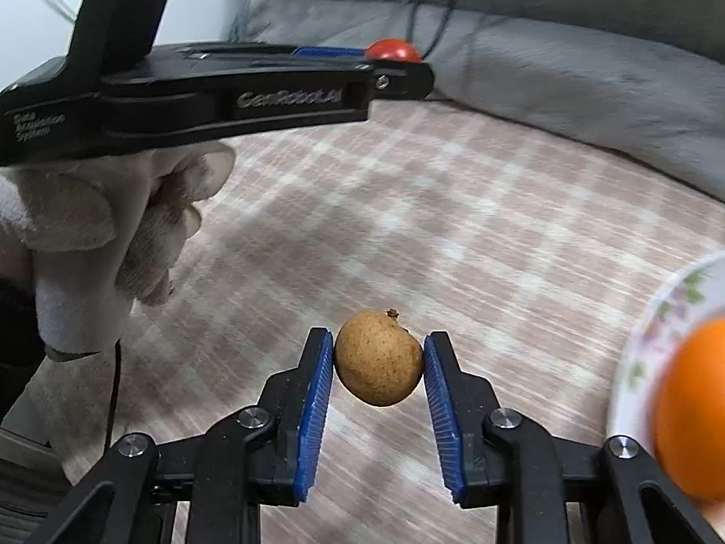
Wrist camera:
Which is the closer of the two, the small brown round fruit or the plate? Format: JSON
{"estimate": "small brown round fruit"}
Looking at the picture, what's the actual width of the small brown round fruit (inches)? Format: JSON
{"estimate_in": 0.9}
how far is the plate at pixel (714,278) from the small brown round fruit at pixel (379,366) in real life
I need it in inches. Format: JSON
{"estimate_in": 6.9}
